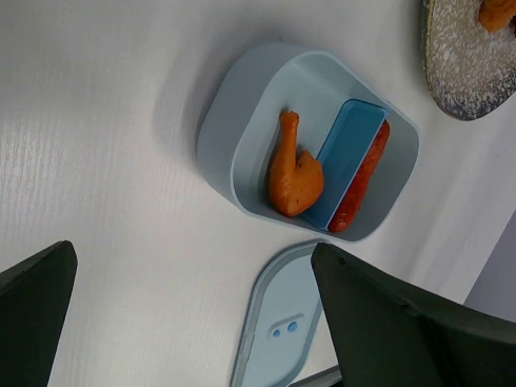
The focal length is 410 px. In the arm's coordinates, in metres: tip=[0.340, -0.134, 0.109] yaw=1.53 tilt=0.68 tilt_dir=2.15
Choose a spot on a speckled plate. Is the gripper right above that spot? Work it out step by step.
Speckled plate: at (475, 68)
Going straight down, the gripper lands at: (98, 160)
Error right in the picture ≈ 0.364 m
Error up in the picture ≈ 0.019 m
Picture right, in the arm's axes = (cos(yaw), sin(yaw)) = (cos(1.53), sin(1.53)) = (0.041, 0.999)
Picture up, in the arm's axes = (-sin(yaw), cos(yaw)) = (-0.999, 0.041)
Move = error right * picture right + error up * picture up = 0.364 * (0.041, 0.999) + 0.019 * (-0.999, 0.041) = (-0.004, 0.364) m
Target = tip + move = (0.340, -0.134) + (-0.004, 0.364) = (0.336, 0.230) m
Distance to move = sqrt((-0.004)^2 + 0.364^2) = 0.364 m
Lined up (within 0.02 m)? 0.364 >= 0.02, so no
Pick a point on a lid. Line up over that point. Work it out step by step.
Lid: at (285, 305)
Going straight down, the gripper lands at: (98, 160)
Error right in the picture ≈ 0.161 m
Error up in the picture ≈ -0.180 m
Picture right, in the arm's axes = (cos(yaw), sin(yaw)) = (cos(1.53), sin(1.53)) = (0.041, 0.999)
Picture up, in the arm's axes = (-sin(yaw), cos(yaw)) = (-0.999, 0.041)
Move = error right * picture right + error up * picture up = 0.161 * (0.041, 0.999) + (-0.180) * (-0.999, 0.041) = (0.186, 0.153) m
Target = tip + move = (0.340, -0.134) + (0.186, 0.153) = (0.526, 0.019) m
Distance to move = sqrt(0.186^2 + 0.153^2) = 0.241 m
Lined up before moving (within 0.02 m)? 0.241 >= 0.02, so no
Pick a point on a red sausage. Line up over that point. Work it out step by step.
Red sausage: at (353, 198)
Going straight down, the gripper lands at: (98, 160)
Error right in the picture ≈ 0.184 m
Error up in the picture ≈ -0.059 m
Picture right, in the arm's axes = (cos(yaw), sin(yaw)) = (cos(1.53), sin(1.53)) = (0.041, 0.999)
Picture up, in the arm's axes = (-sin(yaw), cos(yaw)) = (-0.999, 0.041)
Move = error right * picture right + error up * picture up = 0.184 * (0.041, 0.999) + (-0.059) * (-0.999, 0.041) = (0.066, 0.181) m
Target = tip + move = (0.340, -0.134) + (0.066, 0.181) = (0.406, 0.047) m
Distance to move = sqrt(0.066^2 + 0.181^2) = 0.193 m
Lined up before moving (within 0.02 m)? 0.193 >= 0.02, so no
